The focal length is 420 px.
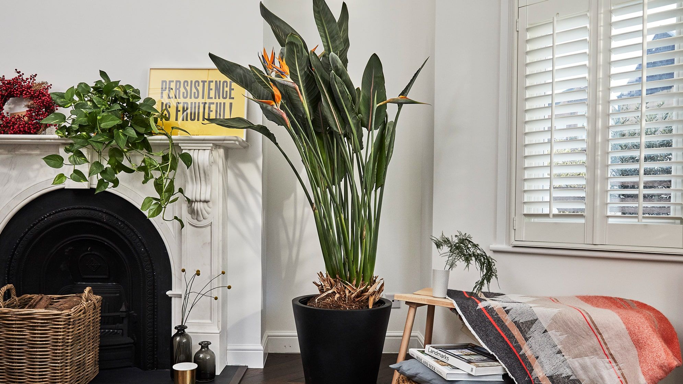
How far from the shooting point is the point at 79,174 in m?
1.98

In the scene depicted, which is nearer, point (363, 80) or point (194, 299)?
point (363, 80)

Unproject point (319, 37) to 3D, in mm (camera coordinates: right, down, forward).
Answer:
(-147, -1028, 2818)

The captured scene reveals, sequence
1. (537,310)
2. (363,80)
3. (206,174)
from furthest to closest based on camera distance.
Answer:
(206,174) → (363,80) → (537,310)

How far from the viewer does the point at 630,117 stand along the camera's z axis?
5.78ft

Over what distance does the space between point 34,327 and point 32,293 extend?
1.98ft

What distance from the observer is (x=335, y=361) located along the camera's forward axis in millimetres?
1803

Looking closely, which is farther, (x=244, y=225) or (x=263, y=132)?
(x=244, y=225)

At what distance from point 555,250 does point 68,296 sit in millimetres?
2349

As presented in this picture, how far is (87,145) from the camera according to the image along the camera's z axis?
2.11 meters

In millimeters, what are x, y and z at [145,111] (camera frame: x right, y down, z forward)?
(-963, -396, 2082)

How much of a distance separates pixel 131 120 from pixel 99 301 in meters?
0.93

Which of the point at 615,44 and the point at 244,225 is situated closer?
the point at 615,44

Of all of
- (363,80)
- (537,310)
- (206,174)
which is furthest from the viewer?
(206,174)

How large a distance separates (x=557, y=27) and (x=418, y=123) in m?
0.97

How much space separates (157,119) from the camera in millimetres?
2129

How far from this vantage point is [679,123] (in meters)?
1.65

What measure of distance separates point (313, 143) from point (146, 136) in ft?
2.76

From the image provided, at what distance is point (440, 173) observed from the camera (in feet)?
7.73

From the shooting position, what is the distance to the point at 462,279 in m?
2.27

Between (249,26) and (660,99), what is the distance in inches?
79.5

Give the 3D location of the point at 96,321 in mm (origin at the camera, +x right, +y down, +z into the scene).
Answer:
(-1239, 654, 2146)

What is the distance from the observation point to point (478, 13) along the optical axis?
2254mm
